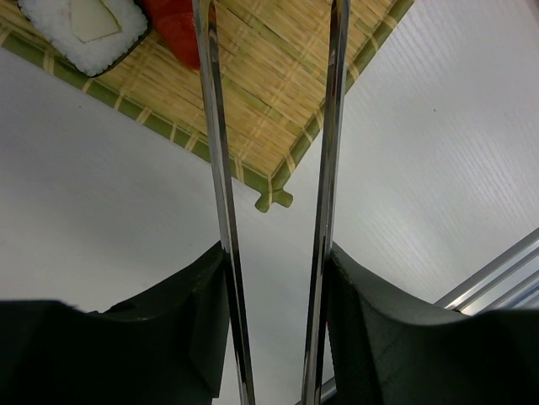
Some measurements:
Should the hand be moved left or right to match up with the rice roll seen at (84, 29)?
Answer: left
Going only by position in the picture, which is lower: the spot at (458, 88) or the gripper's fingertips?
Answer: the gripper's fingertips
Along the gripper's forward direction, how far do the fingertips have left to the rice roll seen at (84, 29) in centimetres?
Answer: 6.9
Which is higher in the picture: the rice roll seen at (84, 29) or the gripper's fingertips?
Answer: the rice roll seen at (84, 29)
